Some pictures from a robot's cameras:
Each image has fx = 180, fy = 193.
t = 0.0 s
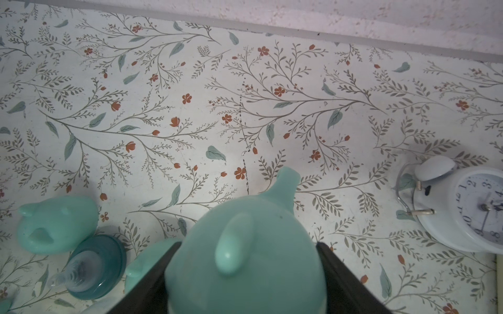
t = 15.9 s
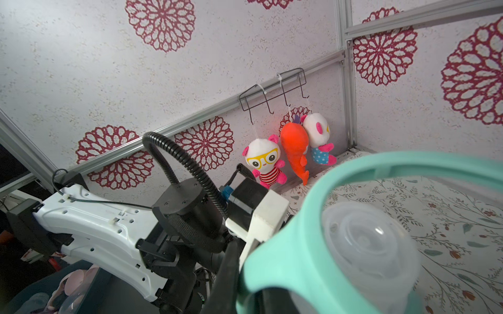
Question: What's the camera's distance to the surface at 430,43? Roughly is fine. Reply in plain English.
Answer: 44 cm from the camera.

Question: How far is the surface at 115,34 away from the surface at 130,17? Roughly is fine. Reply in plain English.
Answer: 6 cm

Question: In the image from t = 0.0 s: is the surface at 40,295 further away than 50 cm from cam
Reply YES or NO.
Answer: NO.

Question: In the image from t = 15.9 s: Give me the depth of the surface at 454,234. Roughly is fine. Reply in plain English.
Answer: Depth: 40 cm.

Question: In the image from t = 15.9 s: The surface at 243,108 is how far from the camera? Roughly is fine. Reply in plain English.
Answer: It's 56 cm away.

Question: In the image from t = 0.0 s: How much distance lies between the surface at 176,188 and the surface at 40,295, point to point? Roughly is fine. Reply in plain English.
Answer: approx 21 cm

